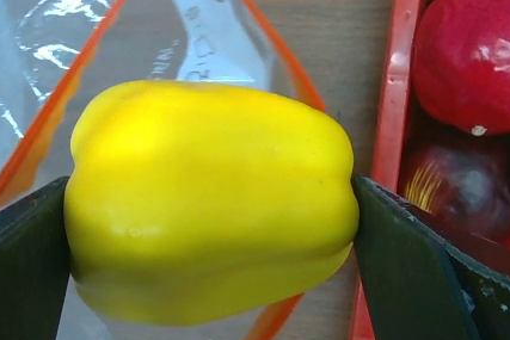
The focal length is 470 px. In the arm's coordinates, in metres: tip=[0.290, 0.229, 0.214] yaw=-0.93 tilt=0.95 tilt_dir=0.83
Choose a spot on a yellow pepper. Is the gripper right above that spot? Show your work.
Yellow pepper: pixel (210, 184)
Spot straight below the gripper: (215, 187)
Gap right in the image ~ 0.009 m
Gap up in the image ~ 0.003 m
Image right, in the arm's axes = (cos(yaw), sin(yaw)) = (cos(-0.93), sin(-0.93)) = (0.598, -0.802)
Image up, in the arm's axes = (-sin(yaw), cos(yaw)) = (0.802, 0.598)
Move = gap right * image right + gap up * image up = 0.009 * (0.598, -0.802) + 0.003 * (0.802, 0.598) = (0.008, -0.005) m
New position = tip + move = (0.290, 0.229) + (0.008, -0.005) = (0.298, 0.224) m
Distance to move = sqrt(0.008**2 + (-0.005)**2) = 0.009 m
Lined up (within 0.02 m)? 0.009 < 0.02, so yes
